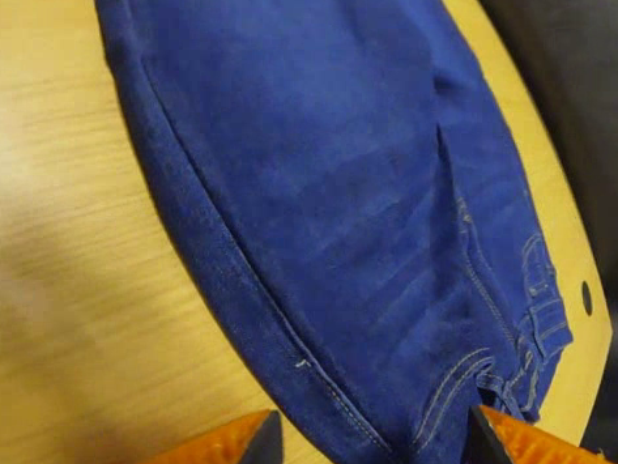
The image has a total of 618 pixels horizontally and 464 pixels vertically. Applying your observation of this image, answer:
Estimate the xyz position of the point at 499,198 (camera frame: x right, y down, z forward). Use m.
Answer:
(0.157, -0.033, 0.317)

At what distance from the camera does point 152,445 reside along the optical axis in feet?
0.371

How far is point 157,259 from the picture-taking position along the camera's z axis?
0.135 m

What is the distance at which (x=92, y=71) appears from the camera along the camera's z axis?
0.132 meters

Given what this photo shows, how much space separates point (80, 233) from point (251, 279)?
0.208 ft

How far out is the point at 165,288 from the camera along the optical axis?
0.134m

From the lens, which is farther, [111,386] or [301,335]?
[301,335]

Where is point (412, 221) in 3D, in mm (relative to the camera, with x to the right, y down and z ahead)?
(56, -7, 222)

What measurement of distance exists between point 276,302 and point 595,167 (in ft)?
1.972

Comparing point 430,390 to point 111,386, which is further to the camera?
point 430,390

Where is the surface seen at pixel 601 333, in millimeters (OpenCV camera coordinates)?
(445, 181, 509)

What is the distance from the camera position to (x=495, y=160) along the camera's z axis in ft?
1.093

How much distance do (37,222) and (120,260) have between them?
0.105 ft

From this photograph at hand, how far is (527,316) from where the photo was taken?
29.6 centimetres

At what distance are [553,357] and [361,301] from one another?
0.266 meters

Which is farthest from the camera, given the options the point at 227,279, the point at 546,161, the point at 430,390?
the point at 546,161

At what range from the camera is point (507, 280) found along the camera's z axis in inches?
11.24

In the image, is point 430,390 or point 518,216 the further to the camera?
point 518,216

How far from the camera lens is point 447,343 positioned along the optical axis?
0.686 feet

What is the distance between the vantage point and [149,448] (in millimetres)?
112

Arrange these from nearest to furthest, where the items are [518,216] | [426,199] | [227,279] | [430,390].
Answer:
[227,279], [430,390], [426,199], [518,216]

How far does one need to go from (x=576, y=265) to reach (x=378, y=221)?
428 millimetres
